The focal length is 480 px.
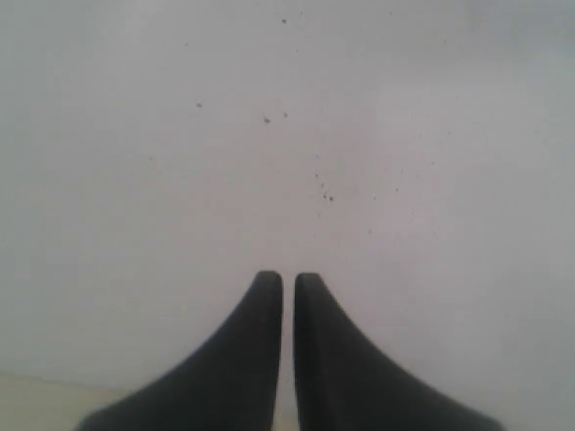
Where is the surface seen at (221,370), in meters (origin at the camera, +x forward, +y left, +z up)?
(0.072, 0.010, -0.022)

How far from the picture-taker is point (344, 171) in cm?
62.0

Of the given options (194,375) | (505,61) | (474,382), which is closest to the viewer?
(194,375)

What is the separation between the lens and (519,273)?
0.630m

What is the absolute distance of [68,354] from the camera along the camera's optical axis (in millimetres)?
643

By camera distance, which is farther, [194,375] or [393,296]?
[393,296]

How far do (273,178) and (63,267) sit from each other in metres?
0.288

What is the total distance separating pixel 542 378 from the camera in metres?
0.662

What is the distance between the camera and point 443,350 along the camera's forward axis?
0.656 meters

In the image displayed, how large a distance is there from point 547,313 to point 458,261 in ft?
0.454

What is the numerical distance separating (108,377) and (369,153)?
0.446 meters

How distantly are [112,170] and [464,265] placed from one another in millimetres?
467

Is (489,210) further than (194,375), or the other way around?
(489,210)

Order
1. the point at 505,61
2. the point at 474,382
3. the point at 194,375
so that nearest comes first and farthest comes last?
the point at 194,375, the point at 505,61, the point at 474,382

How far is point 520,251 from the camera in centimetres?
62.4

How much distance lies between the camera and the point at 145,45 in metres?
0.609

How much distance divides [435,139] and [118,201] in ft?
1.351

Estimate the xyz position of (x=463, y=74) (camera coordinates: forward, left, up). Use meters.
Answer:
(0.603, -0.222, 0.178)

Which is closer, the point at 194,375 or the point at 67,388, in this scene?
the point at 194,375

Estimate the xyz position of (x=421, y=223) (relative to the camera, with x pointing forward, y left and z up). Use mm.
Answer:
(623, -173, -11)

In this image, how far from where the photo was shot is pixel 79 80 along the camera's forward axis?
0.607m

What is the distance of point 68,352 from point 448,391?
50.5 cm

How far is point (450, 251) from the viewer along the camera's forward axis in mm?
627
